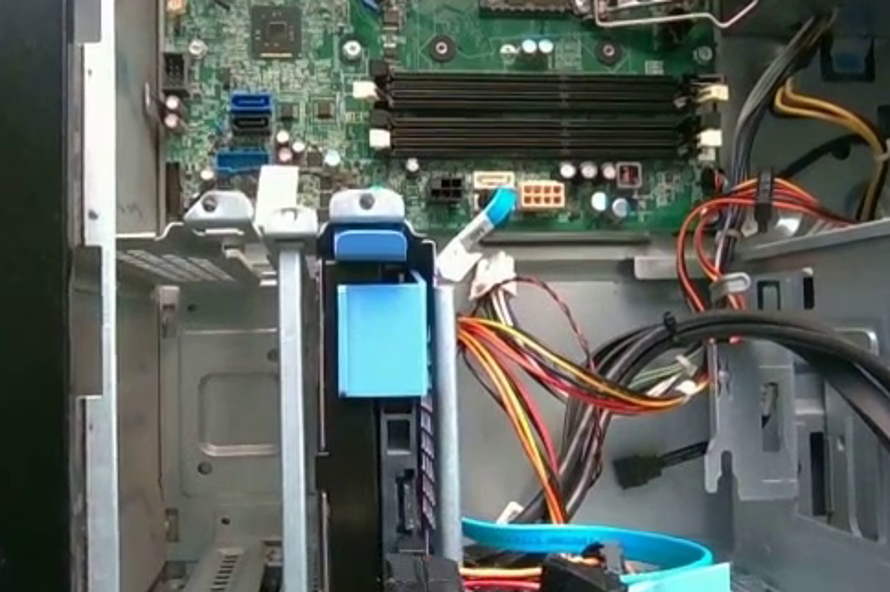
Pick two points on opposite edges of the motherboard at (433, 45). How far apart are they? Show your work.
True size: about 24.5 cm
Edges: (164, 45), (714, 45)
Apparent size = 714 - 164 = 550 px
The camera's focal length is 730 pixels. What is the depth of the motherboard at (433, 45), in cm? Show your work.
Depth = focal length * true size / apparent size = 730 * 24.5 / 550 = 32.5 cm
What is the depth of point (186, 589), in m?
0.26
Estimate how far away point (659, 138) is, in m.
0.32
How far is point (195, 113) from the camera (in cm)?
31.1
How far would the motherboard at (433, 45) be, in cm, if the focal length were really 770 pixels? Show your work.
Depth = focal length * true size / apparent size = 770 * 24.5 / 550 = 34.3 cm
